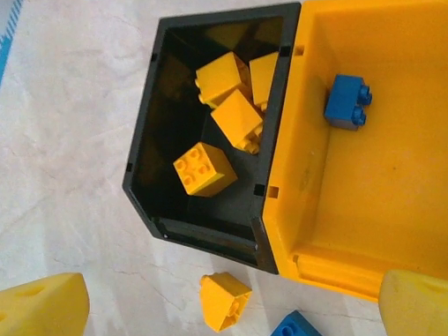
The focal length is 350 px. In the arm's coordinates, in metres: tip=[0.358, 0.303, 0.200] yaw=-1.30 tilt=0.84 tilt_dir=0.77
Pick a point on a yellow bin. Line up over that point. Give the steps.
Yellow bin: at (407, 193)
Where the gripper would land: (339, 264)
Offset right in the picture ~ 0.043 m
Offset up in the picture ~ 0.045 m
Picture right, in the arm's axes = (cos(yaw), sin(yaw)) = (cos(-1.30), sin(-1.30)) = (0.267, -0.964)
Picture up, in the arm's axes = (-sin(yaw), cos(yaw)) = (0.964, 0.267)
Move = offset right * picture right + offset up * picture up = 0.043 * (0.267, -0.964) + 0.045 * (0.964, 0.267) = (0.055, -0.029) m
Target = tip + move = (0.358, 0.303) + (0.055, -0.029) = (0.413, 0.274) m
Distance to move = sqrt(0.055**2 + (-0.029)**2) = 0.062 m
Already lined up (within 0.02 m)? 0.062 >= 0.02, so no
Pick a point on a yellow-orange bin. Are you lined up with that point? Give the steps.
Yellow-orange bin: at (407, 175)
Where the gripper would land: (339, 264)
Offset right in the picture ~ 0.044 m
Offset up in the picture ~ 0.058 m
Picture right, in the arm's axes = (cos(yaw), sin(yaw)) = (cos(-1.30), sin(-1.30)) = (0.267, -0.964)
Picture up, in the arm's axes = (-sin(yaw), cos(yaw)) = (0.964, 0.267)
Move = offset right * picture right + offset up * picture up = 0.044 * (0.267, -0.964) + 0.058 * (0.964, 0.267) = (0.068, -0.027) m
Target = tip + move = (0.358, 0.303) + (0.068, -0.027) = (0.426, 0.276) m
Distance to move = sqrt(0.068**2 + (-0.027)**2) = 0.073 m
Lined up (within 0.02 m)? 0.073 >= 0.02, so no
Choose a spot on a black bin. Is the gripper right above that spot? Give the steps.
Black bin: at (139, 167)
Where the gripper would land: (339, 264)
Offset right in the picture ~ -0.139 m
Offset up in the picture ~ 0.073 m
Picture right, in the arm's axes = (cos(yaw), sin(yaw)) = (cos(-1.30), sin(-1.30)) = (0.267, -0.964)
Picture up, in the arm's axes = (-sin(yaw), cos(yaw)) = (0.964, 0.267)
Move = offset right * picture right + offset up * picture up = -0.139 * (0.267, -0.964) + 0.073 * (0.964, 0.267) = (0.033, 0.153) m
Target = tip + move = (0.358, 0.303) + (0.033, 0.153) = (0.391, 0.456) m
Distance to move = sqrt(0.033**2 + 0.153**2) = 0.157 m
Lined up (within 0.02 m)? 0.157 >= 0.02, so no
